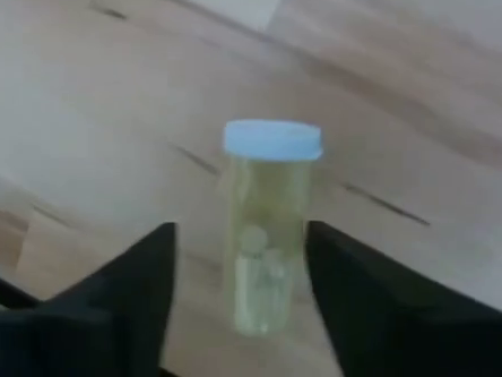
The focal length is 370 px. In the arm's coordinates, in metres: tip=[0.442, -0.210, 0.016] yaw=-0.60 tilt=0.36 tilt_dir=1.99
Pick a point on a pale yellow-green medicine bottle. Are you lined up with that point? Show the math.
Pale yellow-green medicine bottle: at (273, 148)
Where the gripper would land: (245, 231)
Gap right in the picture ≈ 0.009 m
Gap up in the picture ≈ 0.026 m
Picture right, in the arm's axes = (cos(yaw), sin(yaw)) = (cos(-0.60), sin(-0.60)) = (0.825, -0.565)
Picture up, in the arm's axes = (-sin(yaw), cos(yaw)) = (0.565, 0.825)
Move = gap right × picture right + gap up × picture up = 0.009 × (0.825, -0.565) + 0.026 × (0.565, 0.825) = (0.022, 0.016) m
New position = tip + move = (0.442, -0.210) + (0.022, 0.016) = (0.464, -0.194) m
Length of the move = √(0.022² + 0.016²) = 0.027 m
Lined up (within 0.02 m)? 0.027 ≥ 0.02, so no
